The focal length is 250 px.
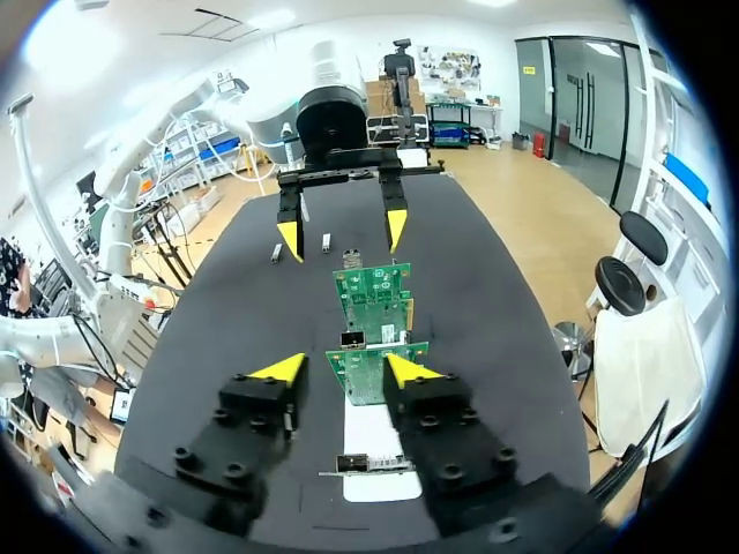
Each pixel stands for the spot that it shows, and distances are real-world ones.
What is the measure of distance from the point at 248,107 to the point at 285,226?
257mm

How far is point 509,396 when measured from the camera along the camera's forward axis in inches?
8.40

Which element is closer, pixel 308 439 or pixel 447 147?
pixel 308 439

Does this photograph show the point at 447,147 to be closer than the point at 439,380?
No

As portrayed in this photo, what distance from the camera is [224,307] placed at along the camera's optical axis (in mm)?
397

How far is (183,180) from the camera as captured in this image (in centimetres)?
378.1

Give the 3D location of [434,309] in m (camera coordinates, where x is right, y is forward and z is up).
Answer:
(0.115, 0.332, -0.058)

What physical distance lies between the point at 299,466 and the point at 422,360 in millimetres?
194

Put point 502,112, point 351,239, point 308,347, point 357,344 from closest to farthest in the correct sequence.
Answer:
point 357,344 < point 308,347 < point 351,239 < point 502,112

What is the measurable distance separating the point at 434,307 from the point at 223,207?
3.27m

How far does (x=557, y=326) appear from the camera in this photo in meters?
0.97

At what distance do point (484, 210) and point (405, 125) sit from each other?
3.388 ft

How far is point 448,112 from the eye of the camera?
10.073ft

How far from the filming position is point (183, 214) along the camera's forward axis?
2.53 meters

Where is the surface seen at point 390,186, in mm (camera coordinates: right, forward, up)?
(37, 234, 84)

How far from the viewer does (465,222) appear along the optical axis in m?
0.48

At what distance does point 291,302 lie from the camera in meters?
0.39

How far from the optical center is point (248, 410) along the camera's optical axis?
0.07m

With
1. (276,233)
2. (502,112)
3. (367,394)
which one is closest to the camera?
(367,394)

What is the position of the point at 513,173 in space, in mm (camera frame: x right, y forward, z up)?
(1980, 2396, 1193)

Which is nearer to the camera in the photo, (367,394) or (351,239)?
(367,394)

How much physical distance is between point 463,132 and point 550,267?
280.0 cm

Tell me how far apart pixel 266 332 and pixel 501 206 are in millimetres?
2238
